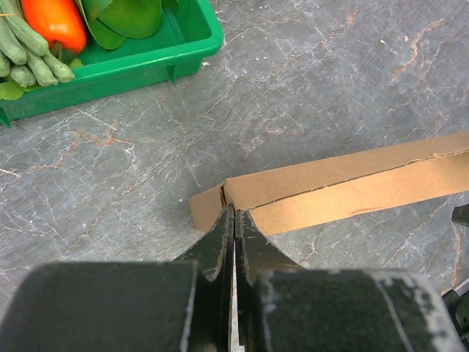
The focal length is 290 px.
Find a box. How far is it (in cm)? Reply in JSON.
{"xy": [437, 169], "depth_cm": 18.3}
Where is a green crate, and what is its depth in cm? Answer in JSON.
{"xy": [189, 34], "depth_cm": 30.2}
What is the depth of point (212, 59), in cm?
32.5
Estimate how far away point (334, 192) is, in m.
0.165
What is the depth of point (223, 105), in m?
0.315
